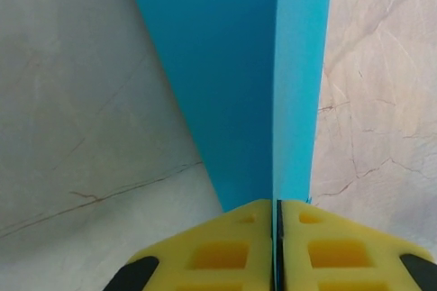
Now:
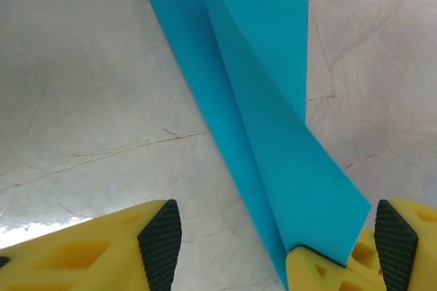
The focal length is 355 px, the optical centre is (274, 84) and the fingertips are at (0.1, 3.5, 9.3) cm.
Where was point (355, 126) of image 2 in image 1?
[355, 140]
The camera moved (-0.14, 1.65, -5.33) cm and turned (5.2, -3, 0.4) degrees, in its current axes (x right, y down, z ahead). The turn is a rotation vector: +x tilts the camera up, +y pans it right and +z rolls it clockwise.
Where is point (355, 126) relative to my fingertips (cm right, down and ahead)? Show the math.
Same point in image 1: (355, 140)
Lens distortion: small
Without the rotation = (355, 140) rotated by (-5.2, 3, -0.4) degrees = (377, 174)
Disparity in y = 174 - 126 = 48 px
Pixels from centre = 174 - 84 = 90 px
Depth = (focal length · move down - pixels from centre · move ahead) / disparity = (355 · 1.65 - 90 · (-5.33)) / 48 = (585.75 - (-479.7)) / 48 = 1065.45 / 48 = 22.2 cm
Right of the camera = (x - centre x) · depth / focal length = (355 - 274) · 22.2 / 355 = 5.1 cm
Down from the camera = (y - centre y) · depth / focal length = (126 - 84) · 22.2 / 355 = 2.6 cm
Offset = (right, down, depth) - fingertips = (5.1, 2.6, 22.2) - (0.1, 3.5, 9.3) = (5.0, -0.9, 12.9) cm
Between the fingers? no
